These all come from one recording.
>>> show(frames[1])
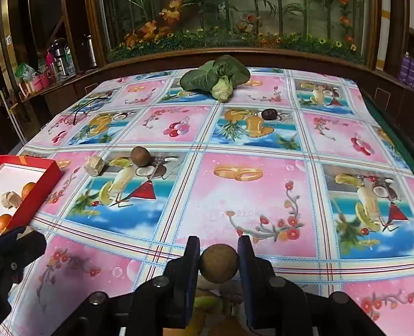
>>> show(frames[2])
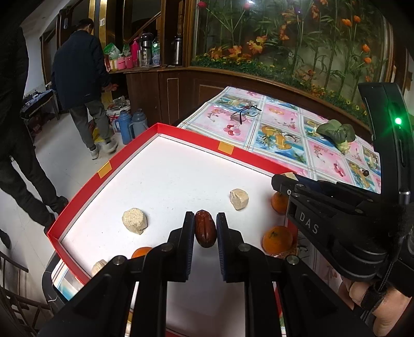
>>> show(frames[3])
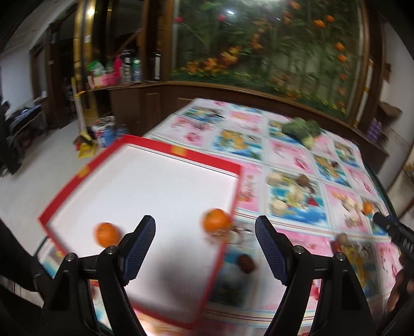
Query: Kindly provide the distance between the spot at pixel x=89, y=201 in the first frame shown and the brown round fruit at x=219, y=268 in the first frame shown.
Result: Around 18.5 centimeters.
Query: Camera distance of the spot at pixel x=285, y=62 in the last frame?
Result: About 94.4 centimeters from the camera.
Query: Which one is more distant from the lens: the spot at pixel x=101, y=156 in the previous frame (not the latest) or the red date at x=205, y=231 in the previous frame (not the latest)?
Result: the spot at pixel x=101, y=156 in the previous frame (not the latest)
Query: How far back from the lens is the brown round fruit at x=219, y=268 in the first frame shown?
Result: Roughly 10.3 centimeters from the viewpoint.
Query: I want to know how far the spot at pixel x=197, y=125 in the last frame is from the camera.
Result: About 45.7 centimeters from the camera.
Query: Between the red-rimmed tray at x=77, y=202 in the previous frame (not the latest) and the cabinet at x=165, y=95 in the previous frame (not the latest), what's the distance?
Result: It's about 136.9 centimeters.
